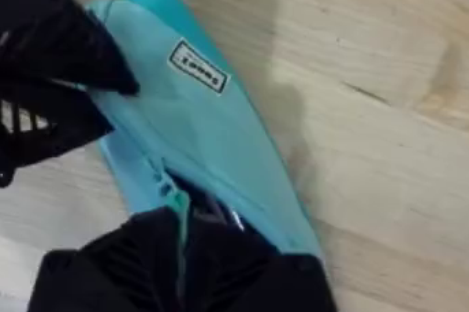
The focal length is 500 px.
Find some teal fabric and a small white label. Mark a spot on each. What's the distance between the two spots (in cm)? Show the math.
Teal fabric: pixel (192, 134), depth ≈ 23.1 cm
Small white label: pixel (186, 58), depth ≈ 25.7 cm
Difference across the image ≈ 4.2 cm
Depth difference = 25.7 - 23.1 = 2.6 cm
Straight-line distance = √(difference across the image² + depth difference²) = √(4.2² + 2.6²) = 4.9 cm
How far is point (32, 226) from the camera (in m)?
0.348
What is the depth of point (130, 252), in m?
0.169
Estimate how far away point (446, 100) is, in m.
0.314
